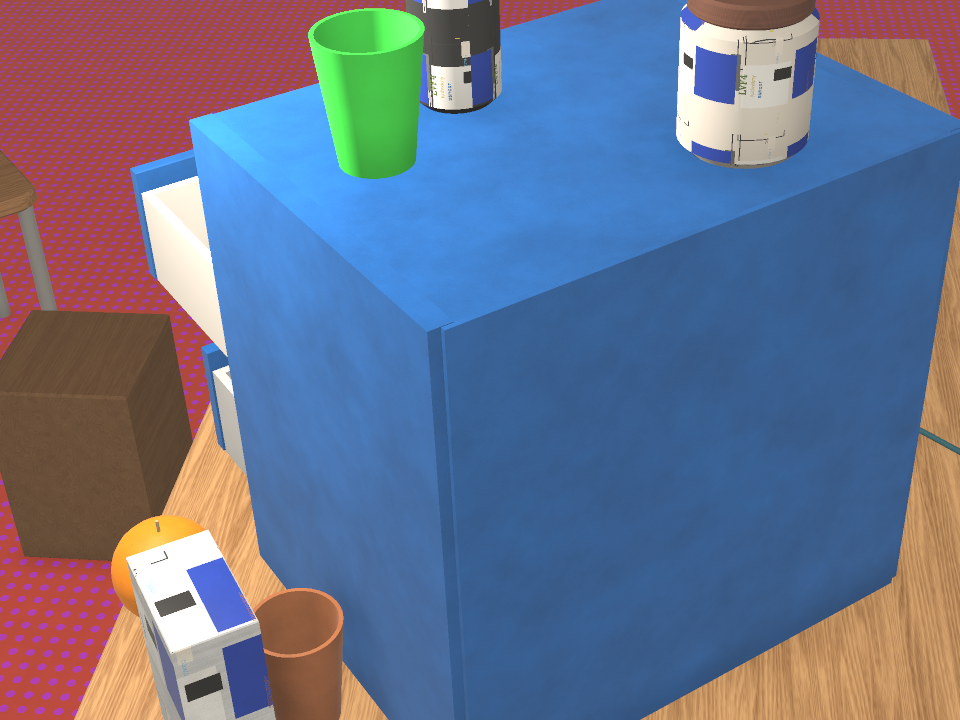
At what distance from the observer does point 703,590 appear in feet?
3.417

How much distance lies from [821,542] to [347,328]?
41.0 centimetres

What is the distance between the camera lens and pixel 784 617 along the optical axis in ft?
3.662

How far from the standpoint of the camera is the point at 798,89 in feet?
2.950

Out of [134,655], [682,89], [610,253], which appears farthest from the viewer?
[134,655]

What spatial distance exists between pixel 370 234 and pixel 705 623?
38.4 cm

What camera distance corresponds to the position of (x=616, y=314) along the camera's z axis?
861mm

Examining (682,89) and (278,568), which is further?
(278,568)

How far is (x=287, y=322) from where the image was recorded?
3.208ft

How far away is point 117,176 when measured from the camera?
12.188 feet

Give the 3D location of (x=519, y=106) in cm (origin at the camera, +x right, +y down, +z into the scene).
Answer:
(2.6, -16.7, 100.7)

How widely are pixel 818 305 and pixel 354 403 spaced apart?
0.975 feet

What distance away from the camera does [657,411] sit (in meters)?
0.922

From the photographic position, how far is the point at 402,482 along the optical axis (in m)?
0.899

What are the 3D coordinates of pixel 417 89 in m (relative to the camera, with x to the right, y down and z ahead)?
(-0.037, -0.162, 0.914)

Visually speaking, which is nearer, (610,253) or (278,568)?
(610,253)

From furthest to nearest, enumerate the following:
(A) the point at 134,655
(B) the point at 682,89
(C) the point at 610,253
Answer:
(A) the point at 134,655 > (B) the point at 682,89 > (C) the point at 610,253

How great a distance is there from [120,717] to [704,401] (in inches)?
19.06

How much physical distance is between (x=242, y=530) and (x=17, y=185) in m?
1.655

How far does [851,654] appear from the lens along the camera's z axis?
1.119m

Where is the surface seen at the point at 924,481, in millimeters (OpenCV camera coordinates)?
(371, 101, 1274)

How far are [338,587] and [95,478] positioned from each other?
1.488 meters

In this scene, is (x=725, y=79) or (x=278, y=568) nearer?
(x=725, y=79)
